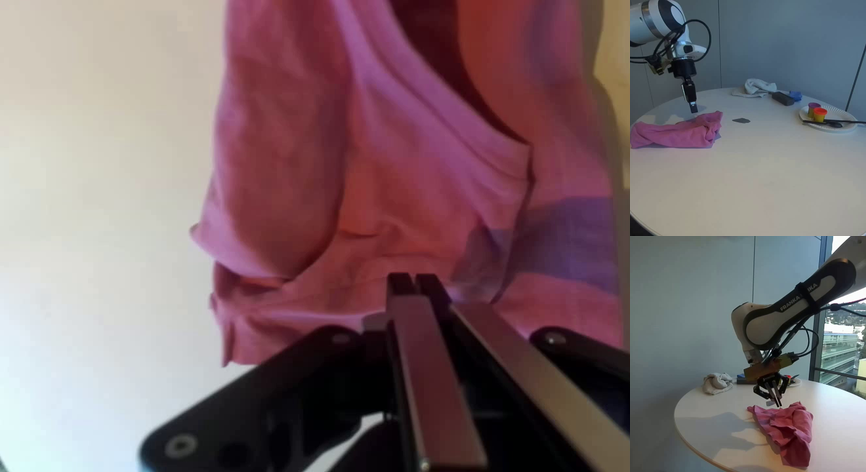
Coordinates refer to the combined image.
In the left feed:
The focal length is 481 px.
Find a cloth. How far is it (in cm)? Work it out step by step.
Pixel: (390, 171)
Opposite edges: (210, 183), (606, 164)
Size in the image = √((606 − 210)² + (183 − 164)²) = 396 px
Physical size ≈ 15.7 cm
Distance from the camera = focal length × physical size / size in the image = 481 × 15.7 / 396 = 19.1 cm
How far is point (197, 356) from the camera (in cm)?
34.4
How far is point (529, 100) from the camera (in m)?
0.181
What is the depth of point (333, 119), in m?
0.206
